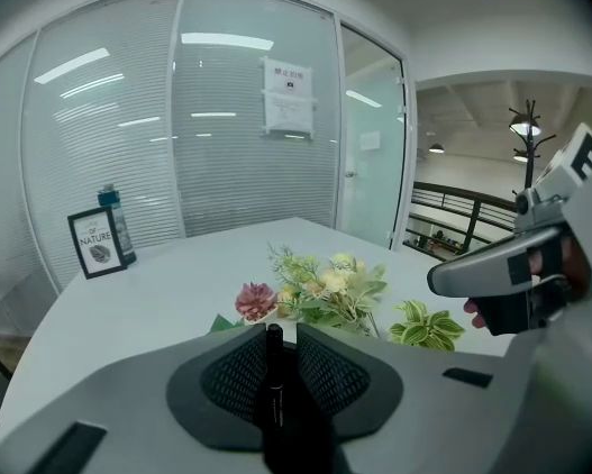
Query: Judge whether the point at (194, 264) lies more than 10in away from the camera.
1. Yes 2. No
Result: 1
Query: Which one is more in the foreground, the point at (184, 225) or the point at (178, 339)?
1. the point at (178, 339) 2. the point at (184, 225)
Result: 1
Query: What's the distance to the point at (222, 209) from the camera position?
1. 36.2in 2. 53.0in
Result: 1
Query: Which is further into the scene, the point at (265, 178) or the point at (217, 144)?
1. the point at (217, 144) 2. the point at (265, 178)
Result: 2
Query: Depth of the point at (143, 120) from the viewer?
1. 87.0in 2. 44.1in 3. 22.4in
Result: 3
